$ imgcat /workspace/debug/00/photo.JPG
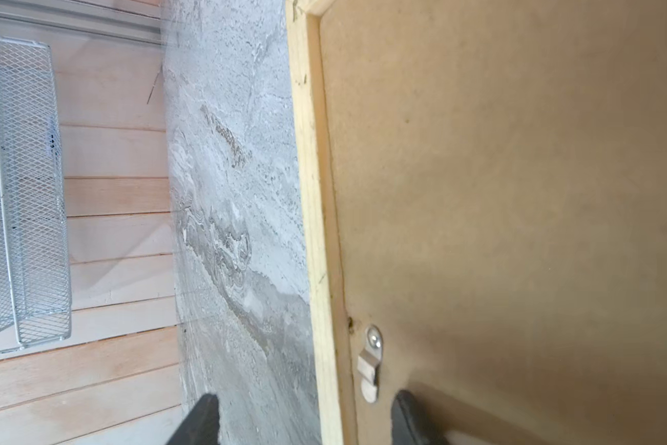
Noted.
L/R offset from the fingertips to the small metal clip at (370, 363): 0.9 inches to the right
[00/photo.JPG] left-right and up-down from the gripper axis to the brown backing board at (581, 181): 1.9 inches to the right; 2.6 inches up
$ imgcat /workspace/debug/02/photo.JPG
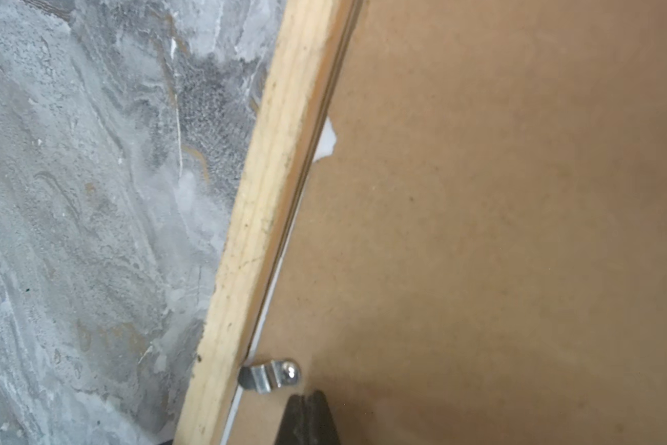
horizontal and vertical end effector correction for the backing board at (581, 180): 2.2 inches to the right; 2.5 inches up
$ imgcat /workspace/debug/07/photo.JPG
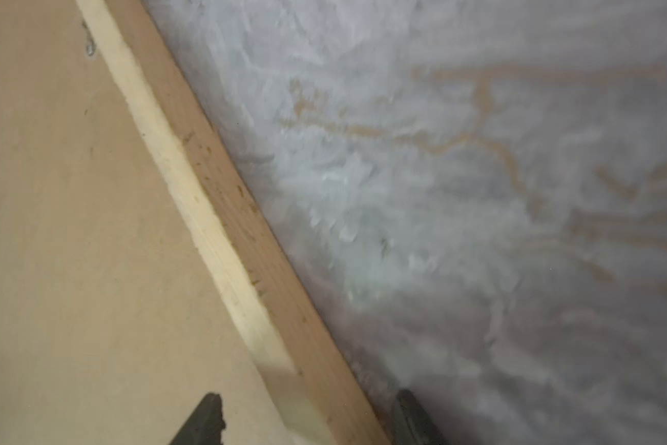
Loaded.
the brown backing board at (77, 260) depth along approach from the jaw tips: 3.8 inches
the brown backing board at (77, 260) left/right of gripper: left
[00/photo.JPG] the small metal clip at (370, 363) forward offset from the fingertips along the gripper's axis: 0.7 inches
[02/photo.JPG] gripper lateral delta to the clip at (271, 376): 0.4 inches to the left
